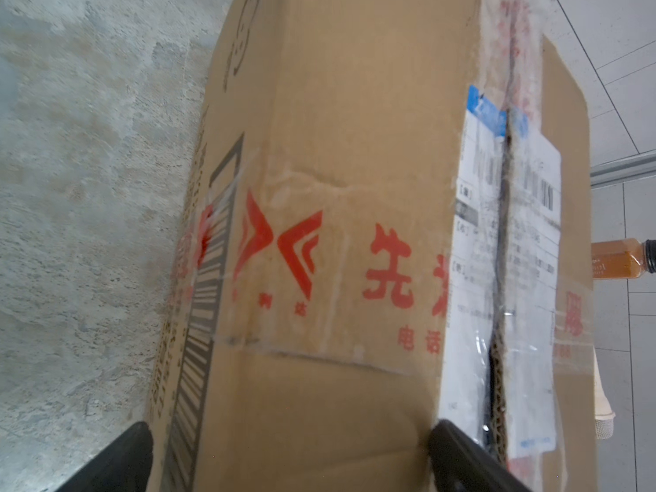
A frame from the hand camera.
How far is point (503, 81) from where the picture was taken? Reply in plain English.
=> About 5.2 in from the camera.
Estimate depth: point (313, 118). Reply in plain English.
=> Around 3.0 in.
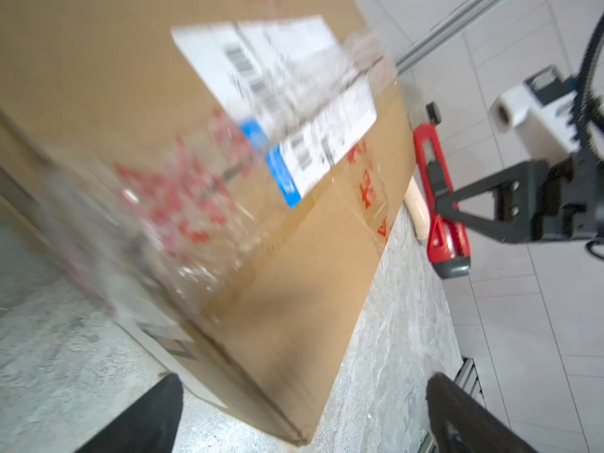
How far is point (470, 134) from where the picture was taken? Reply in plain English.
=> About 24.0 in from the camera.
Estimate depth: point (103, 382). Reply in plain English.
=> Around 6.2 in.
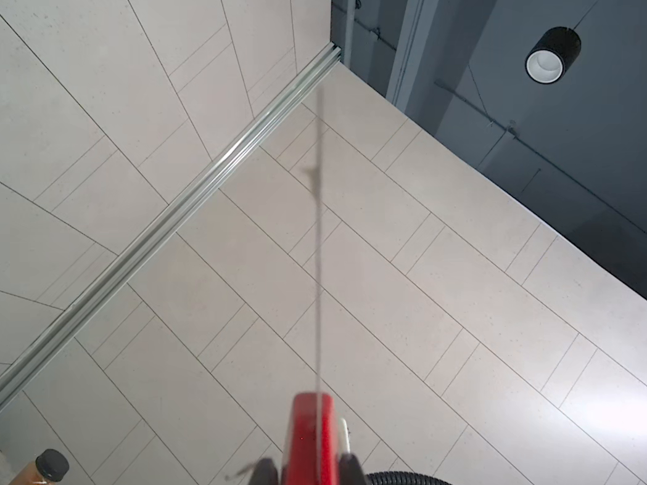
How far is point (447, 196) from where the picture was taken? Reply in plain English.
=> About 33.3 in from the camera.
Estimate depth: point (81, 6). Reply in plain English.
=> Around 17.1 in.
